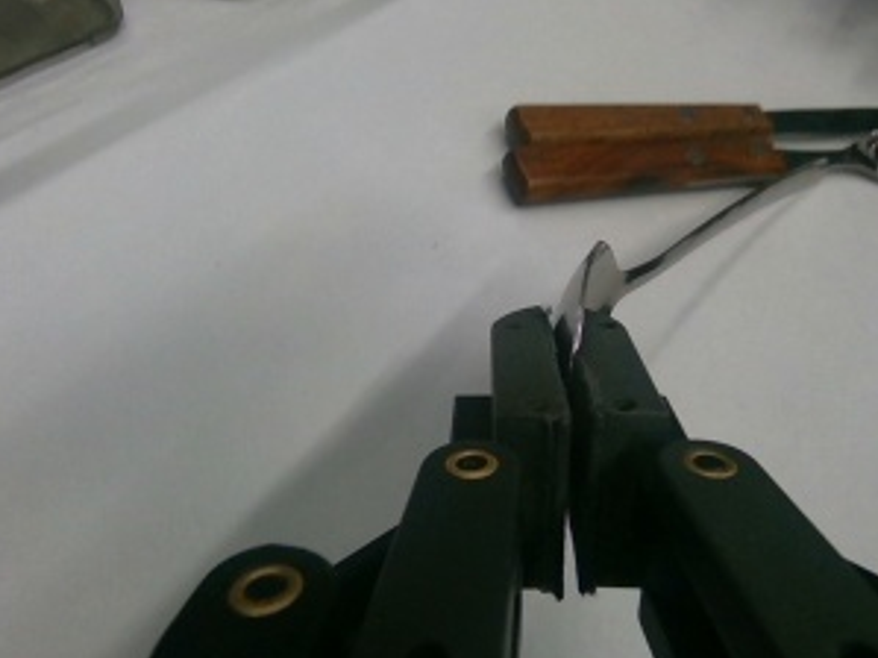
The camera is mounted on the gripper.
To centre the handle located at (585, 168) in a zoomed-in view, which direction should the image itself be dragged, right or left?
left
Imagine wiping the image blank with a sideways stroke beginning at the left border. Does the handle vanish ahead of the centre point?
no
